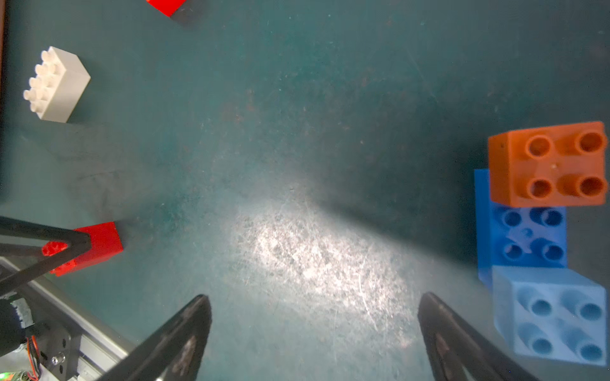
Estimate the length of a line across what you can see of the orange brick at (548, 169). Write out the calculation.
True size ≈ 3.2 cm
Edges: (546, 127), (550, 206)
Size in pixels = √((550 − 546)² + (206 − 127)²) = 79 px
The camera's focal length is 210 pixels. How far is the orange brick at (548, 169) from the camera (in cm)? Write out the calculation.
Depth = focal length × true size / size in pixels = 210 × 3.2 / 79 = 8.5 cm
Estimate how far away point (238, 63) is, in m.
0.18
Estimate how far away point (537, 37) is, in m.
0.12
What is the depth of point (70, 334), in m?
0.25
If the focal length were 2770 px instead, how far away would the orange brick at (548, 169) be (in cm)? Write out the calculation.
Depth = focal length × true size / size in pixels = 2770 × 3.2 / 79 = 112.2 cm
